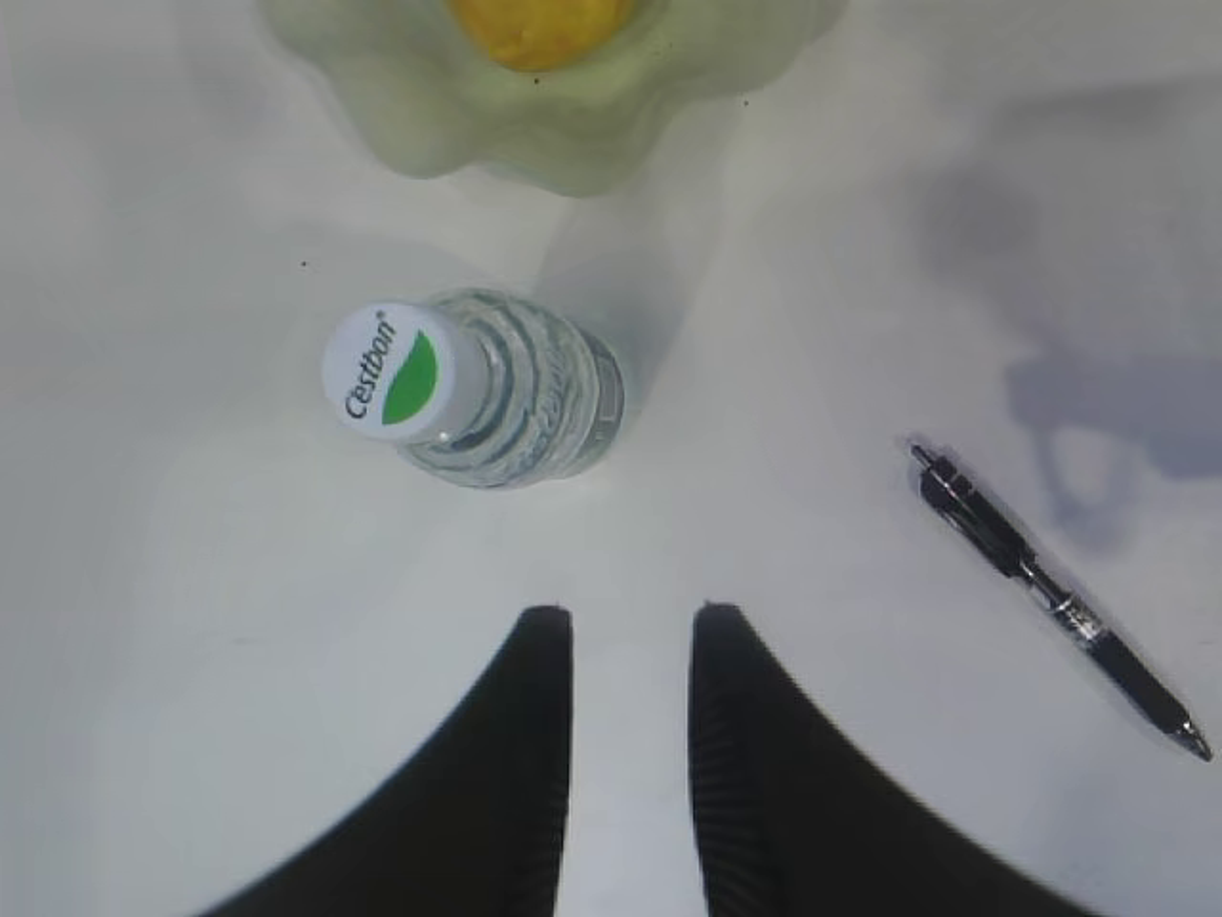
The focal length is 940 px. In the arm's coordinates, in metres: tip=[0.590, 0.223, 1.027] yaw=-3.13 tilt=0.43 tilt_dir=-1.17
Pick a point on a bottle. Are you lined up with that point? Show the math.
Bottle: pixel (489, 390)
Going straight down, the gripper lands at: (732, 528)
Gap right in the picture: about -0.049 m
Gap up in the picture: about 0.044 m
Picture right, in the arm's axes = (cos(yaw), sin(yaw)) = (cos(-3.13), sin(-3.13)) = (-1.000, -0.012)
Picture up, in the arm's axes = (-sin(yaw), cos(yaw)) = (0.012, -1.000)
Move = gap right * picture right + gap up * picture up = -0.049 * (-1.000, -0.012) + 0.044 * (0.012, -1.000) = (0.050, -0.043) m
New position = tip + move = (0.590, 0.223) + (0.050, -0.043) = (0.640, 0.180) m
Length of the move = sqrt(0.050^2 + (-0.043)^2) = 0.066 m
Lined up (within 0.02 m)? 0.066 >= 0.02, so no
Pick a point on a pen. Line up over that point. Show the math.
Pen: pixel (948, 488)
Going straight down, the gripper lands at: (732, 528)
Gap right in the picture: about 0.078 m
Gap up in the picture: about 0.017 m
Picture right, in the arm's axes = (cos(yaw), sin(yaw)) = (cos(-3.13), sin(-3.13)) = (-1.000, -0.012)
Picture up, in the arm's axes = (-sin(yaw), cos(yaw)) = (0.012, -1.000)
Move = gap right * picture right + gap up * picture up = 0.078 * (-1.000, -0.012) + 0.017 * (0.012, -1.000) = (-0.078, -0.018) m
New position = tip + move = (0.590, 0.223) + (-0.078, -0.018) = (0.512, 0.205) m
Length of the move = sqrt((-0.078)^2 + (-0.018)^2) = 0.080 m
Lined up already (within 0.02 m)? 0.080 >= 0.02, so no
